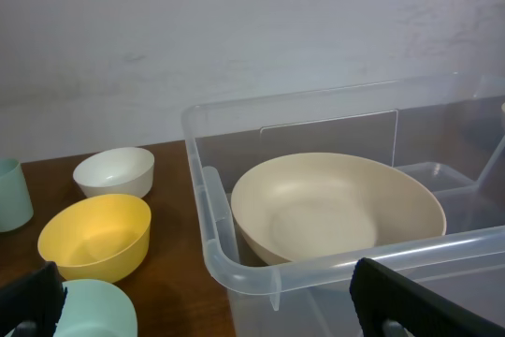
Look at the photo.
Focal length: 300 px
**From the viewpoint of someone looking out from the camera, is the yellow bowl at (93, 238) on their right or left?**
left

**Cutting the print down the middle and keeping only the right piece, would you still have most of the container at (420, 124)?**
yes

